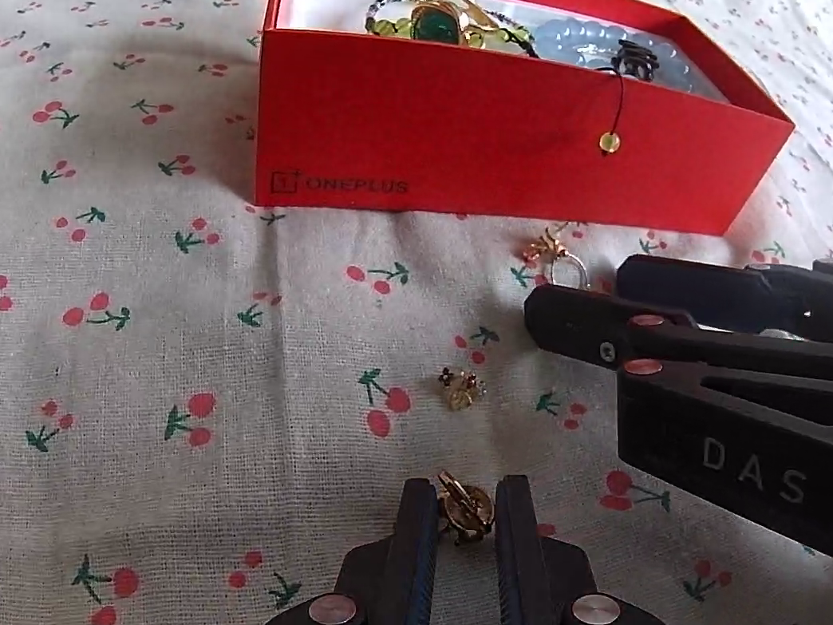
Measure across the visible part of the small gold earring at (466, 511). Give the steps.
True span ≈ 1.3 cm
Edges: (461, 482), (473, 542)
Span in the image = √((473 - 461)² + (542 - 482)²) = 61 px
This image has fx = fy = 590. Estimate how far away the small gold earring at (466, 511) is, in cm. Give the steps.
Distance = focal length × true span / span in the image = 590 × 1.3 / 61 = 12.6 cm
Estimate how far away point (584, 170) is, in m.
0.181
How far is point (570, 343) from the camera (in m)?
0.150
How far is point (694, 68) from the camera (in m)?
0.224
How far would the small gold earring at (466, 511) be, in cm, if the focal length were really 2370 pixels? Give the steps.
Distance = focal length × true span / span in the image = 2370 × 1.3 / 61 = 50.5 cm
